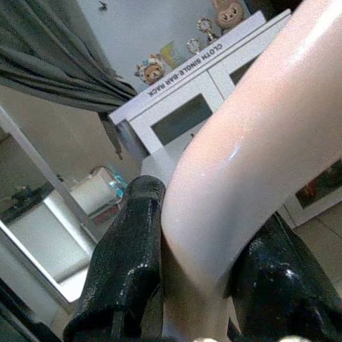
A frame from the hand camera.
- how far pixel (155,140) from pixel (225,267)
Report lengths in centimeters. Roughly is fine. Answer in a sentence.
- A string stretched from pixel (155,140) to pixel (225,267) would measure 112 cm.
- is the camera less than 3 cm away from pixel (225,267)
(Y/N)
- N.
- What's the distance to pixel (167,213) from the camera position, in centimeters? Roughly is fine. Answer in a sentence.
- Looking through the camera, pixel (167,213) is about 6 cm away.
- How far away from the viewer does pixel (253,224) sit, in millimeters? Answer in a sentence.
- The z-distance from the camera to pixel (253,224) is 61 mm.
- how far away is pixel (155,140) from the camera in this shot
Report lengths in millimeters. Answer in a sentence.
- Looking through the camera, pixel (155,140) is about 1172 mm away.
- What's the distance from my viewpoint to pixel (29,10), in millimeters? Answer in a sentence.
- Looking through the camera, pixel (29,10) is about 1139 mm away.
